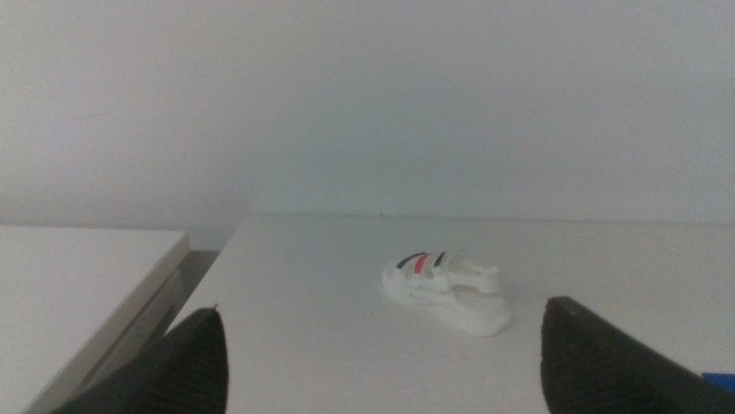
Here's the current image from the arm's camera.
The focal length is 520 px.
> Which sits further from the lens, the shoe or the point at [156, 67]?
The point at [156, 67], by depth.
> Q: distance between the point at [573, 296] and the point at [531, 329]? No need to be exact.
About 3 inches, straight-line.
